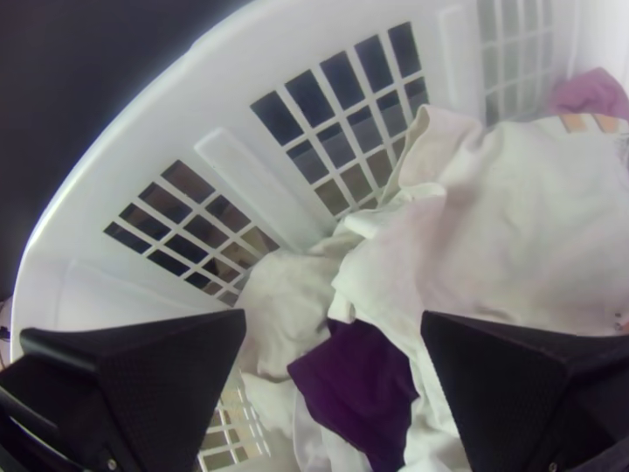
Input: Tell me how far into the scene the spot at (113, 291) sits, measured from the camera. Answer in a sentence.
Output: I'd say 19.2 cm.
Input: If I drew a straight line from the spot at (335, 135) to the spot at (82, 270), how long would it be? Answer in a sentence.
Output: The distance is about 20.3 cm.
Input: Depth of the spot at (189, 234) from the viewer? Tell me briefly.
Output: 19.4 cm, roughly.
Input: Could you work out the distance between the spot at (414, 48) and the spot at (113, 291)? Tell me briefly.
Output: approx 26.4 cm
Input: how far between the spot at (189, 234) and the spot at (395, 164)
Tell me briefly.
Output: Around 15.3 cm.
